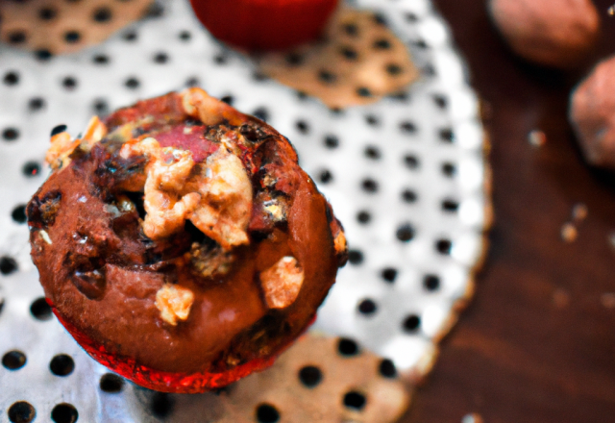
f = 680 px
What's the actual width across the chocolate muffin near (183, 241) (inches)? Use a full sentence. The estimated width of the chocolate muffin near (183, 241) is 2.6 inches.
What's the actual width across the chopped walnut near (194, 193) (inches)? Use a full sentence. The estimated width of the chopped walnut near (194, 193) is 0.9 inches.
